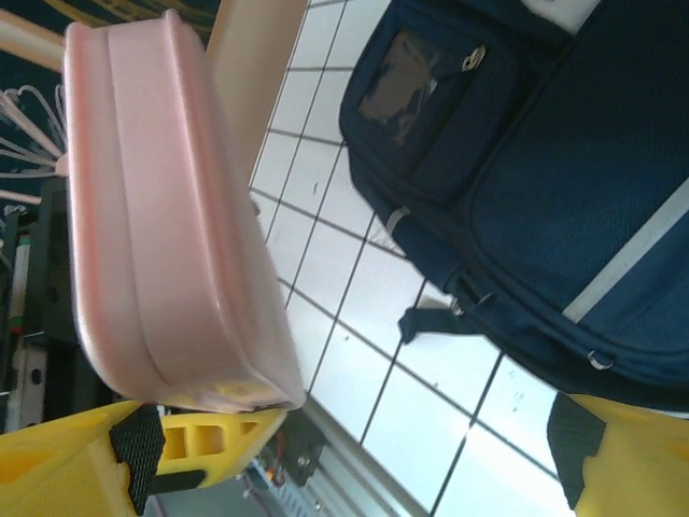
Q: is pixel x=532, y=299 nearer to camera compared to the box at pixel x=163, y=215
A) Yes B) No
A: B
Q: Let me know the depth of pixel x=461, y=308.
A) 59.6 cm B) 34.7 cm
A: B
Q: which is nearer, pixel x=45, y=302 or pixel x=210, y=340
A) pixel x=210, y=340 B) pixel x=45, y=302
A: A
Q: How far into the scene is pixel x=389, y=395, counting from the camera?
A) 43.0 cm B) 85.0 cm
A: A
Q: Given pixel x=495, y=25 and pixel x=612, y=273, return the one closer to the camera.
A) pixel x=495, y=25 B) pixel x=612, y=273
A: B
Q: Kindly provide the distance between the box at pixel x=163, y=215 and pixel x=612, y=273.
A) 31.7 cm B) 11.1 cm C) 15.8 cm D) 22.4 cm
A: D
